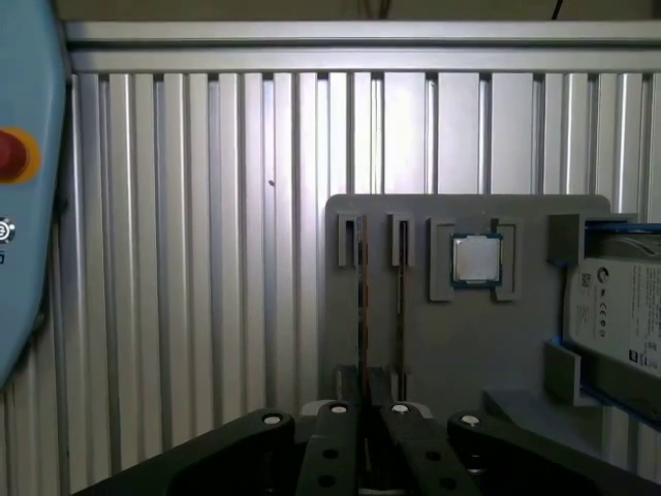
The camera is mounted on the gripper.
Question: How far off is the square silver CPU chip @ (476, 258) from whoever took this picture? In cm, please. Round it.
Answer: approx. 28 centimetres

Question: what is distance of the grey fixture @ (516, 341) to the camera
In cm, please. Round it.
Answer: approx. 30 centimetres

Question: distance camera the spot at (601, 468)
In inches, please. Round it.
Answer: approx. 3 inches

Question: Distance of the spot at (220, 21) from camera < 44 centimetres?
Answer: yes

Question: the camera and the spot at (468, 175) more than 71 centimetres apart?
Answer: no

